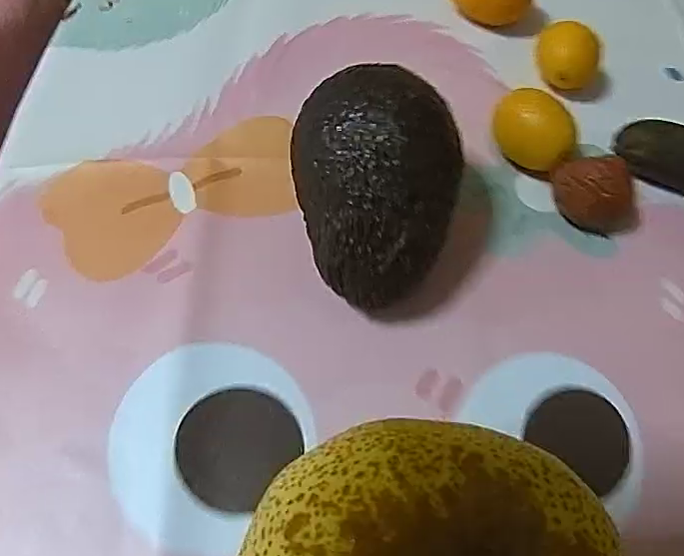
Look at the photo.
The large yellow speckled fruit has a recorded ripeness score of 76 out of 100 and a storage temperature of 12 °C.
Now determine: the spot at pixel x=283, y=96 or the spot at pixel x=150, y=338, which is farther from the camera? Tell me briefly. The spot at pixel x=283, y=96 is further away.
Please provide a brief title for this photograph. Assorted Fruit on a Cartoon-Printed Mat
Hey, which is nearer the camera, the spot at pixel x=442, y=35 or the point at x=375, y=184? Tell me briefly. Closer: the point at x=375, y=184
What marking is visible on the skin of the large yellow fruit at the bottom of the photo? The skin is covered with brown speckles and darker brown patches.
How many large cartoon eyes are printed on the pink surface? There are two large cartoon eyes printed on the surface.
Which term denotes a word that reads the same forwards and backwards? A palindrome
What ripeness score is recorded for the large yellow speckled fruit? The recorded ripeness score is 76 out of 100.
